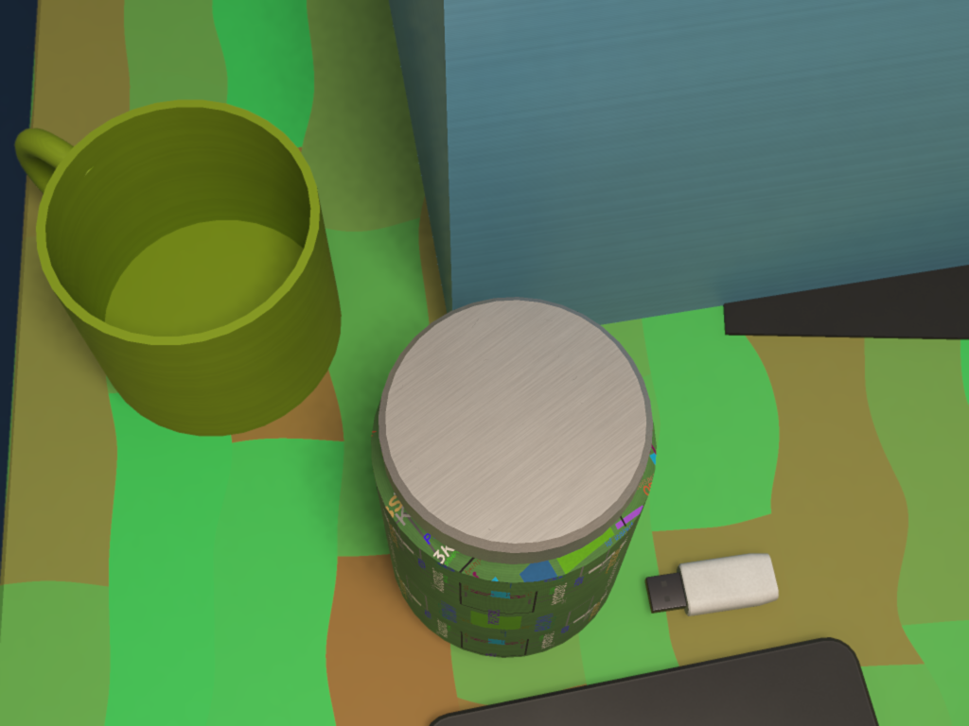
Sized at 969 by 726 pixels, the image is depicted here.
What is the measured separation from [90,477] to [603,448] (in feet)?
0.710

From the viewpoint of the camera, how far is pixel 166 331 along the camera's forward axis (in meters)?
0.507

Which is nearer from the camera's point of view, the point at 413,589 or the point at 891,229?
the point at 413,589

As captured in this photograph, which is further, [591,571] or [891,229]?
[891,229]

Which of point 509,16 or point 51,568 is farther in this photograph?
point 51,568

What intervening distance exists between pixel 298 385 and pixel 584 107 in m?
0.165

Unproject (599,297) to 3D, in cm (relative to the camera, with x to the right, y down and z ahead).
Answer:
(4.2, -2.4, 49.2)

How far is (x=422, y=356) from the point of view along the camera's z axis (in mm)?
371

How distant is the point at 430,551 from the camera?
0.368m

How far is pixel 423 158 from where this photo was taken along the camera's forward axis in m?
0.508

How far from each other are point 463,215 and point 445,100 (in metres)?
0.059

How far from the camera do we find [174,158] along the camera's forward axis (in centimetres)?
48.4

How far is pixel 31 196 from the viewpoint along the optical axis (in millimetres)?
535

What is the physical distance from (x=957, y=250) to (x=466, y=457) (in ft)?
0.812

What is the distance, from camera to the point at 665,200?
435 millimetres

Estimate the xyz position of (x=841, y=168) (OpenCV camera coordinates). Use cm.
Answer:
(11.5, -6.3, 43.6)

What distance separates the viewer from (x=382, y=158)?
544mm
